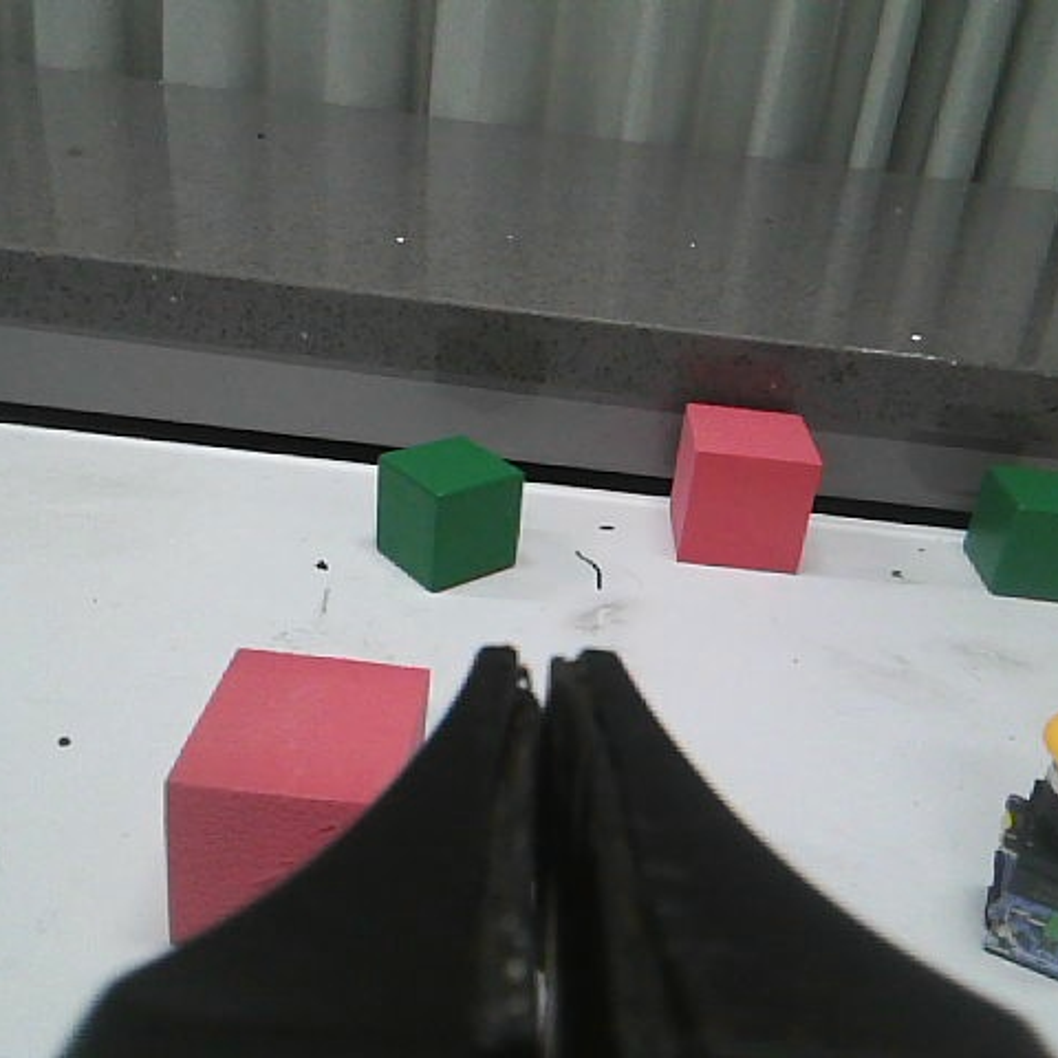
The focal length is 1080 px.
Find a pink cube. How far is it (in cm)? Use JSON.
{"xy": [746, 463], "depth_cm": 49.6}
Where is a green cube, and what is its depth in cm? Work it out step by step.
Position in the image: (448, 494)
Opposite edges: (450, 439), (450, 585)
Size in pixels = 585 - 439 = 146 px
True size ≈ 6.7 cm
Depth = focal length × true size / size in pixels = 1080 × 6.7 / 146 = 49.6 cm
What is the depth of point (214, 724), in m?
0.287
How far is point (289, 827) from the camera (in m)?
0.271
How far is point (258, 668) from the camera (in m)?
0.311
